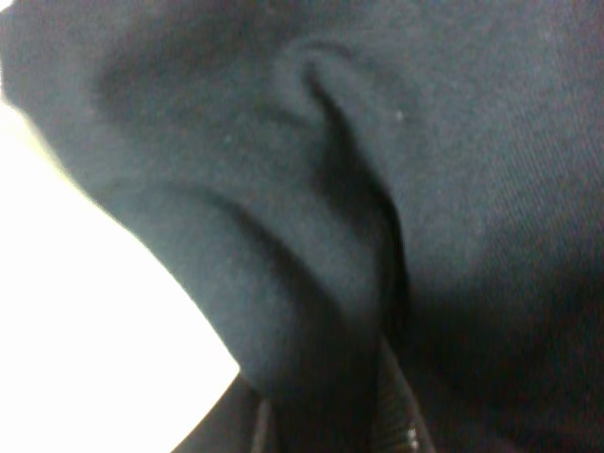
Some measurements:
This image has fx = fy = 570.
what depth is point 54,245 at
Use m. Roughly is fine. About 0.20m
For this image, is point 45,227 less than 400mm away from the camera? Yes
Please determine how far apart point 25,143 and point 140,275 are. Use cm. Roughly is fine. About 6cm
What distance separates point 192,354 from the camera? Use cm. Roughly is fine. About 19cm
